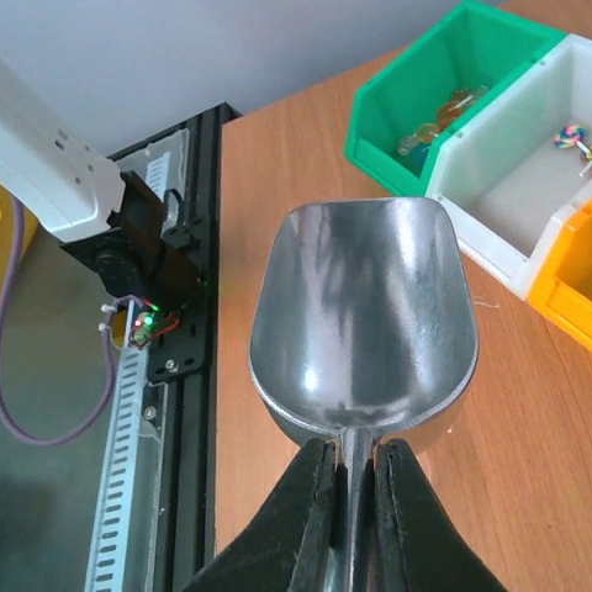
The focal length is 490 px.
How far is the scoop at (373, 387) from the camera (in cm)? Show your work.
Physical span ≈ 5.0 cm
Edges: (270, 412), (475, 364)
Apparent span = sqrt((475 - 270)^2 + (412 - 364)^2) = 211 px
Depth = focal length * physical span / apparent span = 490 * 5.0 / 211 = 11.6 cm
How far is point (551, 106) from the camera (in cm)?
41.2
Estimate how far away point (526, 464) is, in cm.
32.6
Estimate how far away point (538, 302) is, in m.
0.338
